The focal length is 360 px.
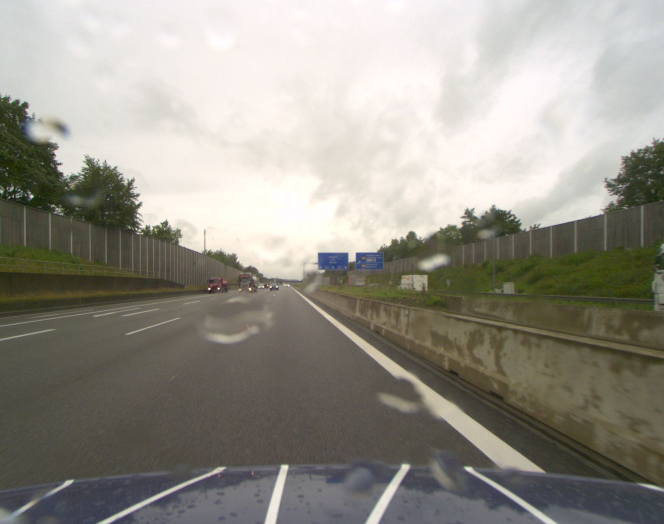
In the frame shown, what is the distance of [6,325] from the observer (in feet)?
50.2

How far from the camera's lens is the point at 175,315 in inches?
745

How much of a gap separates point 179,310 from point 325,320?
40.6ft

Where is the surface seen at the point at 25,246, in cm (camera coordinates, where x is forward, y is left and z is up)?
(2901, 2777, 141)

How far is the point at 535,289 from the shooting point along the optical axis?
42.3m

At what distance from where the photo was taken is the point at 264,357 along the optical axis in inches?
306

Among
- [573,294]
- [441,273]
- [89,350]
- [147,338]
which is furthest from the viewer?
[441,273]

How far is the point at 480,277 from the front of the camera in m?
57.5

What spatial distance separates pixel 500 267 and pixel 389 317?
50.5 metres

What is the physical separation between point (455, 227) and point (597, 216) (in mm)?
40070

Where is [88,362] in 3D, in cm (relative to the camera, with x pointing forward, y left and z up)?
(748, 569, -233)

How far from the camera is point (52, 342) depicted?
10.0 m

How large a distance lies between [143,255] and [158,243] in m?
5.01

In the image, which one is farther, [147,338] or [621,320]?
[147,338]

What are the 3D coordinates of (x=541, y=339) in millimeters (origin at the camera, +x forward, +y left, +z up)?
(10051, -5316, -2063)

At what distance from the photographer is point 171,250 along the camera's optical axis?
59.6 m

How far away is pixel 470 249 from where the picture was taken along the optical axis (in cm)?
7312

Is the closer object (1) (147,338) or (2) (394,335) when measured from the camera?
(2) (394,335)

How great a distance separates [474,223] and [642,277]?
4330 centimetres

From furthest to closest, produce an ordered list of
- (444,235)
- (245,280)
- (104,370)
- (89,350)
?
(444,235) → (245,280) → (89,350) → (104,370)

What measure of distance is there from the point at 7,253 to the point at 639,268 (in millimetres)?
51824

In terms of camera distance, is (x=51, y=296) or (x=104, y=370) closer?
(x=104, y=370)

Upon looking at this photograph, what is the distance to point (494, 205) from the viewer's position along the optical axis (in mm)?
72689
